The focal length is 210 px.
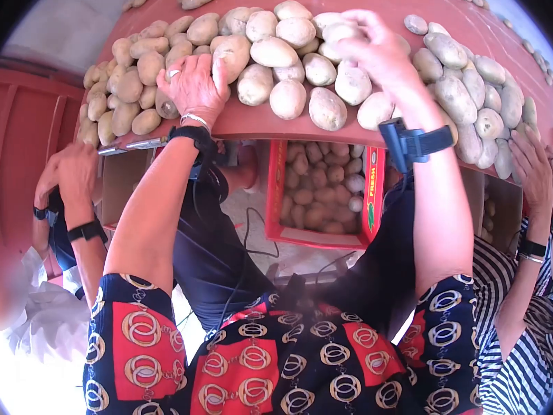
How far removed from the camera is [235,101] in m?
0.312

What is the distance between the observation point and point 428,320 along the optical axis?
164 mm

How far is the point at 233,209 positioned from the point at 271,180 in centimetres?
30.7

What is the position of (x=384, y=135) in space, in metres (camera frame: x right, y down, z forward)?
(0.138, -0.094, 0.238)

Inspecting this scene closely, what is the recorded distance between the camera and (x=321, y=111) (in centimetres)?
26.2

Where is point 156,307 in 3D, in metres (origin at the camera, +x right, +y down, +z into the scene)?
(-0.106, 0.086, 0.151)

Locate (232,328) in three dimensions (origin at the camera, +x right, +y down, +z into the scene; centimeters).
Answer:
(-5.8, 15.6, 24.0)

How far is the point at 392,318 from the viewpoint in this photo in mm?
275

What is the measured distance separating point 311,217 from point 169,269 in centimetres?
48.2

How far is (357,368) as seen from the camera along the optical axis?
0.169m

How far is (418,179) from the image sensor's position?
0.670 ft

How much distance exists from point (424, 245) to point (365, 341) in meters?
0.141

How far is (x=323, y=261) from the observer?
0.729 m

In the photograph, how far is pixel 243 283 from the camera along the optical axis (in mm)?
374

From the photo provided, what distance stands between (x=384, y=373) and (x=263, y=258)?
2.065ft

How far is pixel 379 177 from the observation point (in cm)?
46.5
